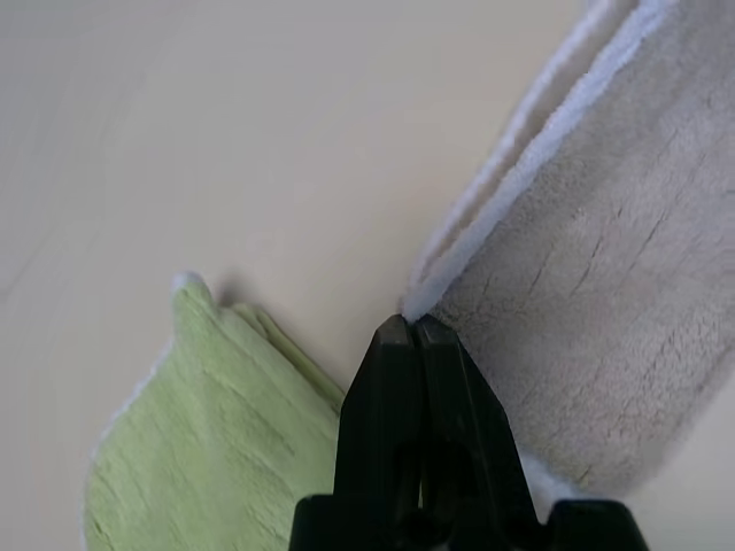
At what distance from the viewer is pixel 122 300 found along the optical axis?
297 millimetres

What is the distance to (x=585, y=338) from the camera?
163 mm

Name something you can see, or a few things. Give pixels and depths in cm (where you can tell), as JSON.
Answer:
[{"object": "white stitched edging", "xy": [523, 161]}, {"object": "green towel", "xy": [219, 436], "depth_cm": 18.7}]

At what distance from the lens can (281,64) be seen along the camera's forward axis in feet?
0.96

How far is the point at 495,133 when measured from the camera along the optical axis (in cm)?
22.4

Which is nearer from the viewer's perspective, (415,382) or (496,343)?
(415,382)

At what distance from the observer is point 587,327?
0.533ft

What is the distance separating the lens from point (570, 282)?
16.4 centimetres

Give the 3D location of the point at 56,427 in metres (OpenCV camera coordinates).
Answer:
(-0.202, 0.094, 0.291)

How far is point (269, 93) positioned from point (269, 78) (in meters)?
0.01

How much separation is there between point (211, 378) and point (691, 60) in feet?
0.76

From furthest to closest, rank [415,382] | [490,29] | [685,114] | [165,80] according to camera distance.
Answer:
[165,80]
[490,29]
[685,114]
[415,382]

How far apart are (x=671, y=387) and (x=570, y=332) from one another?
4.5 centimetres

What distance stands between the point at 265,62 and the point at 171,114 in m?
0.08

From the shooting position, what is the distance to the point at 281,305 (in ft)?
0.81

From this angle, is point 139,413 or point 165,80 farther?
point 165,80

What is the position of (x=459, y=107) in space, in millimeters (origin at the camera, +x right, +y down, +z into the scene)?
(47, -91, 235)

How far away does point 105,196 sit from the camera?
0.33m
